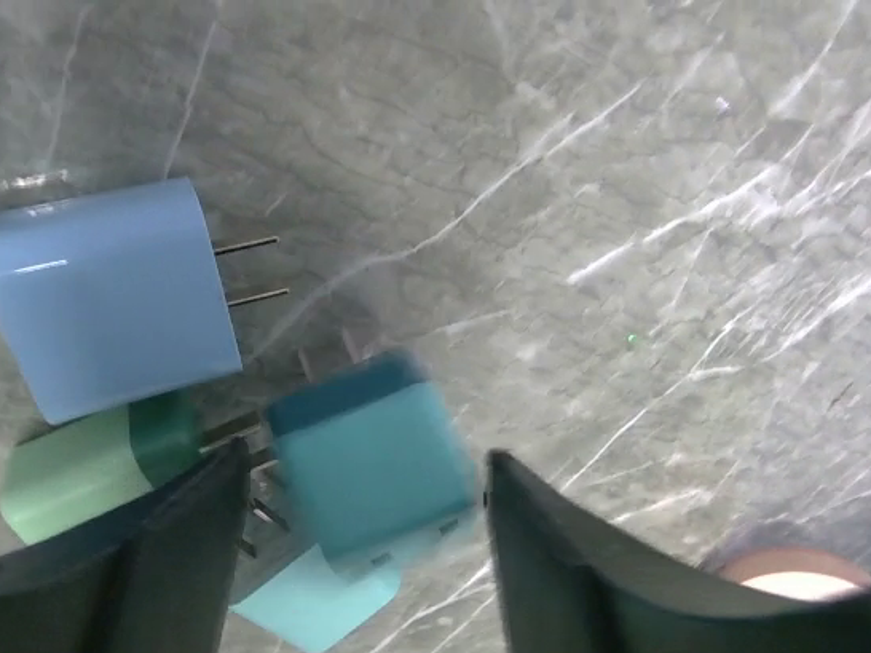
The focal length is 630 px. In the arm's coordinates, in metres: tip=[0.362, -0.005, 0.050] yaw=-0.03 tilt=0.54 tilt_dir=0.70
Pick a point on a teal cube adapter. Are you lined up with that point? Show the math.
Teal cube adapter: pixel (370, 455)
Spot straight below the gripper: (367, 461)
Error right in the image ≈ -0.003 m
Error up in the image ≈ 0.010 m
Image right, in the arm's axes = (cos(yaw), sin(yaw)) = (cos(-0.03), sin(-0.03)) = (1.000, -0.030)
Image up, in the arm's axes = (-sin(yaw), cos(yaw)) = (0.030, 1.000)
Move = error right × image right + error up × image up = -0.003 × (1.000, -0.030) + 0.010 × (0.030, 1.000) = (-0.003, 0.010) m
Target = tip + move = (0.362, -0.005) + (-0.003, 0.010) = (0.359, 0.005) m
Length of the move = √((-0.003)² + 0.010²) = 0.010 m
Lined up (within 0.02 m)? 0.010 < 0.02, so yes
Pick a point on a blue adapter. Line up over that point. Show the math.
Blue adapter: pixel (107, 297)
Spot straight below the gripper: (367, 461)
Error right in the image ≈ -0.048 m
Error up in the image ≈ 0.045 m
Image right, in the arm's axes = (cos(yaw), sin(yaw)) = (cos(-0.03), sin(-0.03)) = (1.000, -0.030)
Image up, in the arm's axes = (-sin(yaw), cos(yaw)) = (0.030, 1.000)
Move = error right × image right + error up × image up = -0.048 × (1.000, -0.030) + 0.045 × (0.030, 1.000) = (-0.047, 0.046) m
Target = tip + move = (0.362, -0.005) + (-0.047, 0.046) = (0.315, 0.041) m
Length of the move = √((-0.047)² + 0.046²) = 0.066 m
Already lined up (within 0.02 m)? 0.066 ≥ 0.02, so no
